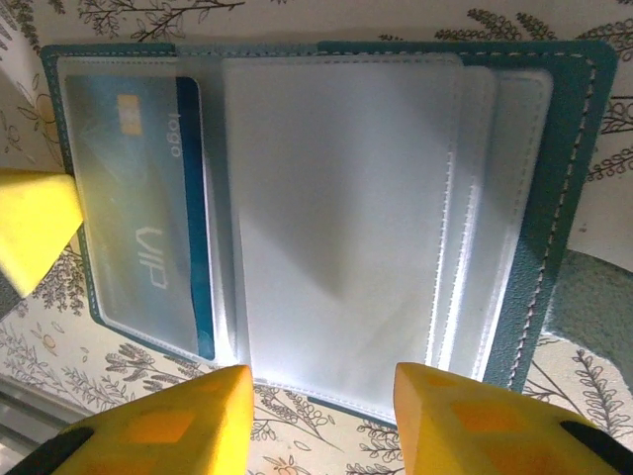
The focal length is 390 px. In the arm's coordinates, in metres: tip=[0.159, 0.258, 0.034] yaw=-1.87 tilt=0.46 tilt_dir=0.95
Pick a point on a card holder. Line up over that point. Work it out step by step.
Card holder: at (559, 189)
Where the gripper would land: (348, 349)
Gap right in the image: about 0.045 m
Gap up in the image: about 0.047 m
Image right, in the arm's axes = (cos(yaw), sin(yaw)) = (cos(-1.87), sin(-1.87)) = (-0.295, -0.956)
Image up, in the arm's axes = (-sin(yaw), cos(yaw)) = (0.956, -0.295)
Move = gap right * image right + gap up * image up = 0.045 * (-0.295, -0.956) + 0.047 * (0.956, -0.295) = (0.032, -0.057) m
Goal = tip + move = (0.159, 0.258) + (0.032, -0.057) = (0.191, 0.201) m
Distance to move = sqrt(0.032^2 + (-0.057)^2) = 0.065 m
Lined up before moving (within 0.02 m)? 0.065 >= 0.02, so no
